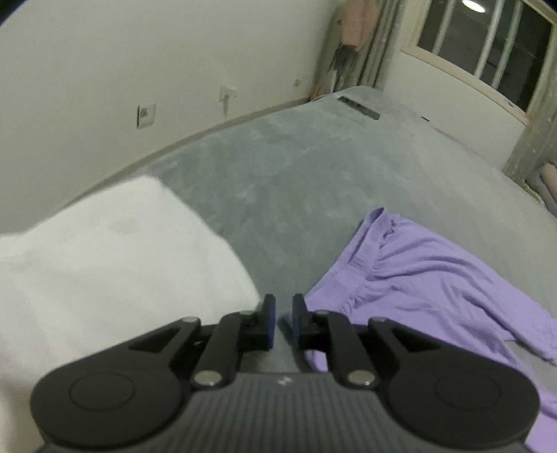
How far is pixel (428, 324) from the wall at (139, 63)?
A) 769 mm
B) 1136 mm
B) 1136 mm

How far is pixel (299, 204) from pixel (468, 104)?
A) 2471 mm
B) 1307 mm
A) 2471 mm

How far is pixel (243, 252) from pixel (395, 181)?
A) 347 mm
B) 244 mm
A) 347 mm

